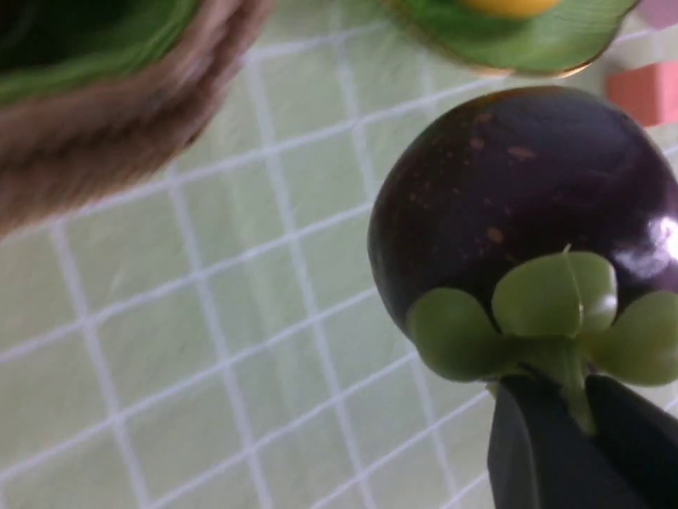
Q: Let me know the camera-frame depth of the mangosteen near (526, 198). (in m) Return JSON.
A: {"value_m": 0.110}
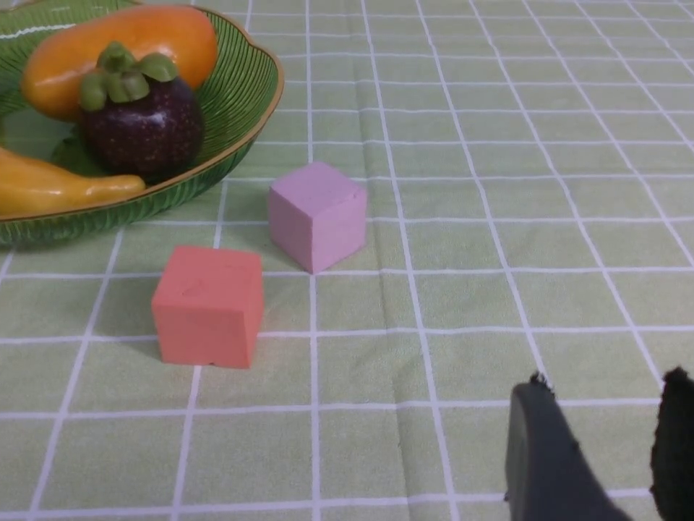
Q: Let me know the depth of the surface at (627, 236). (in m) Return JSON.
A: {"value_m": 0.358}
